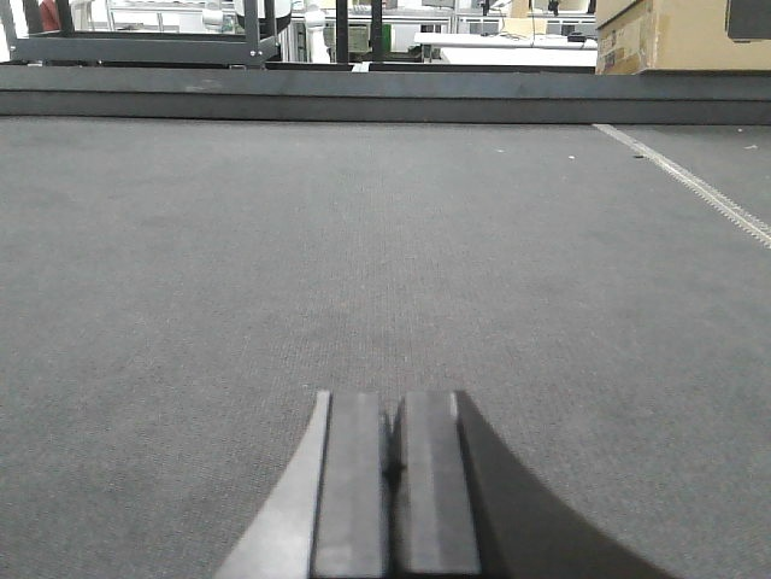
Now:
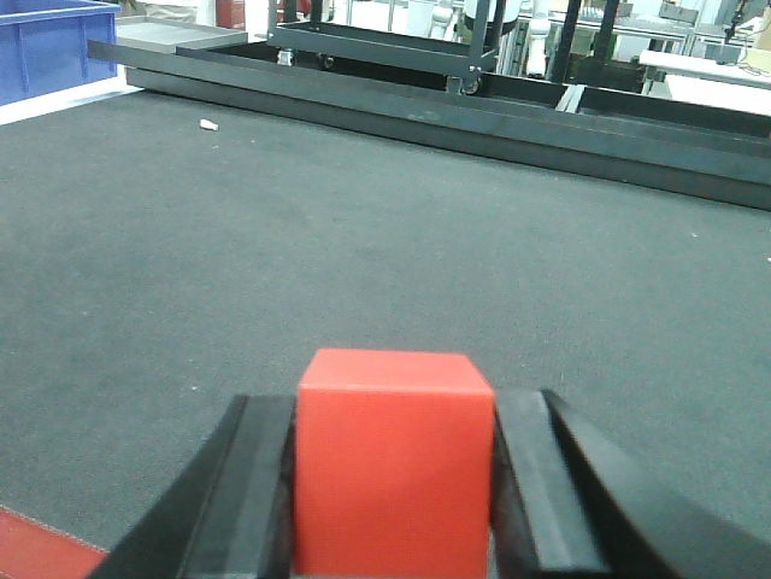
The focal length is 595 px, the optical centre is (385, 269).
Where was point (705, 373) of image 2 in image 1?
[545, 254]
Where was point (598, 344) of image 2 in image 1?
[436, 252]
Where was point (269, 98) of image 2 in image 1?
[11, 96]
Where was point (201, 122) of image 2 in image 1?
out of view
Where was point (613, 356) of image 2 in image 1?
[454, 259]
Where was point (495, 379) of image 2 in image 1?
[335, 305]
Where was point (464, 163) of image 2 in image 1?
[260, 128]
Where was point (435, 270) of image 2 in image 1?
[245, 223]
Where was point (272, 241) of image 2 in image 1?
[28, 231]
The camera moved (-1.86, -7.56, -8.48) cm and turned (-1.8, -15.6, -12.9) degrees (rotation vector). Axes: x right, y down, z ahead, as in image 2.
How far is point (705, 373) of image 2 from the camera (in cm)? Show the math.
Match in image 1: (545, 254)
Lens distortion: small
With the camera's turn undone = (545, 254) rotated by (1.8, 15.6, 12.9) degrees = (738, 293)
Parallax in y = 293 - 373 = -80 px
Pixels from centre = 293 - 269 = 24 px
Depth = (focal length * move down - pixels from centre * move ahead) / parallax = (595 * (-7.56) - 24 * (-8.48)) / (-80) = (-4498.2 - (-203.52)) / (-80) = -4294.68 / (-80) = 53.7 cm
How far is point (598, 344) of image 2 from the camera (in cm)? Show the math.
Match in image 1: (436, 252)
Lens distortion: small
With the camera's turn undone = (436, 252) rotated by (1.8, 15.6, 12.9) degrees = (611, 263)
Parallax in y = 263 - 344 = -81 px
Pixels from centre = 263 - 269 = -6 px
Depth = (focal length * move down - pixels from centre * move ahead) / parallax = (595 * (-7.56) - (-6) * (-8.48)) / (-81) = (-4498.2 - 50.88) / (-81) = -4549.08 / (-81) = 56.2 cm
